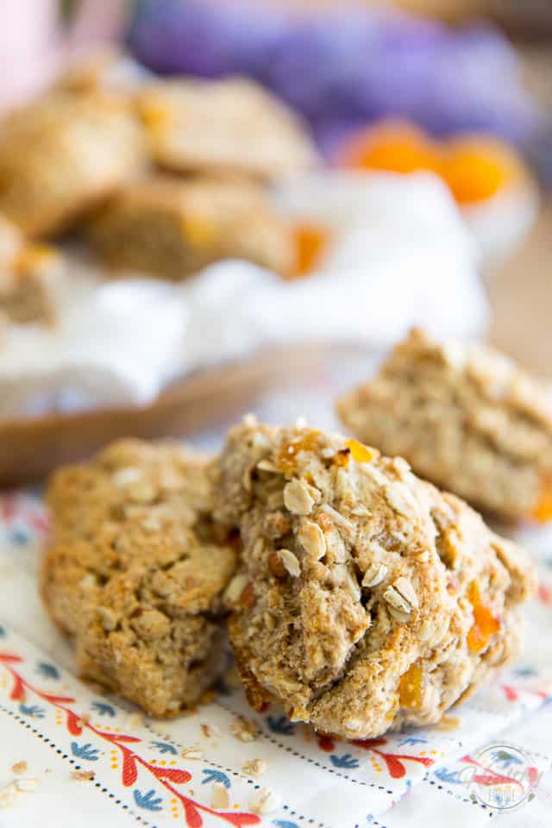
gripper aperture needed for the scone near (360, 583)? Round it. 0.07 m
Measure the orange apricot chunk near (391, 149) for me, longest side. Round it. 0.04 m
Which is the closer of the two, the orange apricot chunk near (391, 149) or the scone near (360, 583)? The scone
